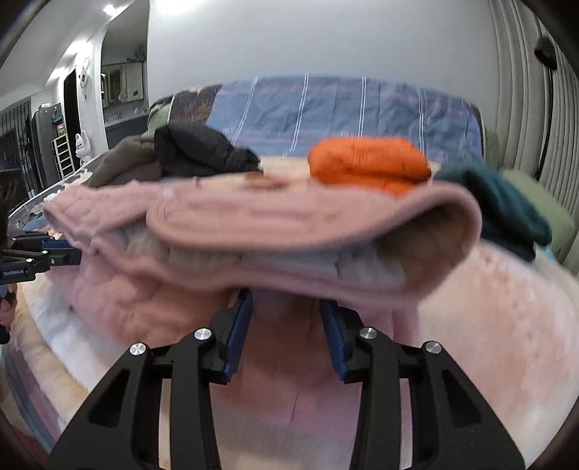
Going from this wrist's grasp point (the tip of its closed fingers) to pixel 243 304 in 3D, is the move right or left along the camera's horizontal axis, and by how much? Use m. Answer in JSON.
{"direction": "left", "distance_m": 0.022}

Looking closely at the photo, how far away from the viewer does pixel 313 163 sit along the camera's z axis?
1.345 feet

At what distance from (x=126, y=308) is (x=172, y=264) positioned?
0.204ft

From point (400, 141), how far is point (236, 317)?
457mm

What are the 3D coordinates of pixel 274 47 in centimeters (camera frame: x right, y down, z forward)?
(-7.9, -116.4, 100.0)

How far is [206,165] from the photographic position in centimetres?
48.1

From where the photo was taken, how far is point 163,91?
1.34 meters

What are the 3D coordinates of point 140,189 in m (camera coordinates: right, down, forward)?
(-0.157, -0.050, 0.198)

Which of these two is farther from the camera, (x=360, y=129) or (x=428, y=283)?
(x=360, y=129)

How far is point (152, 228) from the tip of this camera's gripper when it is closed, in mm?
102

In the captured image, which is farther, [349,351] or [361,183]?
[361,183]

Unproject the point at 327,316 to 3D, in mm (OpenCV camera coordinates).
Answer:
(19, 38, 98)

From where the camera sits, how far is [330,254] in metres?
0.11

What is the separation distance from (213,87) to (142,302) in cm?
145.8

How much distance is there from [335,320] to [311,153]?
0.42 metres

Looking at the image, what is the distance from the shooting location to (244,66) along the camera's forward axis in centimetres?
110.5

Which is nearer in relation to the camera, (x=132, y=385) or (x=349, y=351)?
(x=132, y=385)

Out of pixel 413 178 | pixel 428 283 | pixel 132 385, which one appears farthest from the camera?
pixel 413 178

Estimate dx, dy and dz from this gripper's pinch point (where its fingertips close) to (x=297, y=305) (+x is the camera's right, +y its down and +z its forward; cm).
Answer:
(0.5, 0.6, 0.3)

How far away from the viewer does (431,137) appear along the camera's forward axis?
2.715 feet

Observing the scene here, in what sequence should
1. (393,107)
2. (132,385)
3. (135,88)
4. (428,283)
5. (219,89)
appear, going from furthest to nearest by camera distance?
(135,88), (219,89), (393,107), (428,283), (132,385)

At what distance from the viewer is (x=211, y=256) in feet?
0.40

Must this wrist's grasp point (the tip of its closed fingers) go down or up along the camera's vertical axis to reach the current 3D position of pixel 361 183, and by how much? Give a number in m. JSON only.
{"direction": "up", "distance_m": 0.130}

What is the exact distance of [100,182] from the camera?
440 mm

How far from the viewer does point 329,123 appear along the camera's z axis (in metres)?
0.97

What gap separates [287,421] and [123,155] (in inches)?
24.32

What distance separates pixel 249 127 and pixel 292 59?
533 mm
